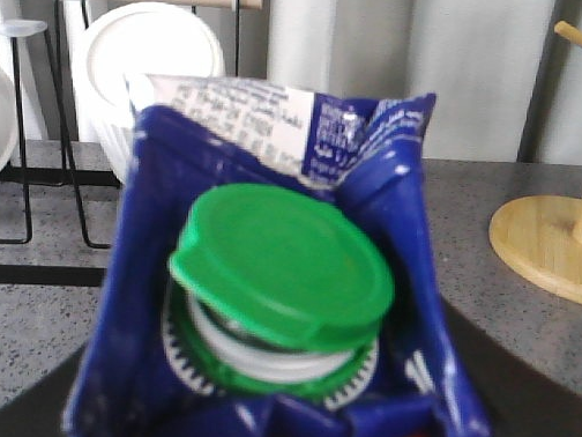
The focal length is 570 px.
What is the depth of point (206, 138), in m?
0.098
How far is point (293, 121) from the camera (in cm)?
11.1
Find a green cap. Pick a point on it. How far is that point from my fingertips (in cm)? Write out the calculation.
Where the fingertips would meet: at (289, 330), depth ~ 11.6 cm
Green cap: at (270, 256), depth ~ 7.4 cm
Forward = object depth - fingertip depth = 7.4 - 11.6 = -4.2 cm
Right of the fingertips ~ -0.2 cm
Down from the fingertips ~ -2.2 cm
Distance = sqrt(forward**2 + right**2 + down**2) = sqrt((-4.2)**2 + (-0.2)**2 + (-2.2)**2) = 4.7 cm
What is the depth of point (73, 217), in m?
0.421
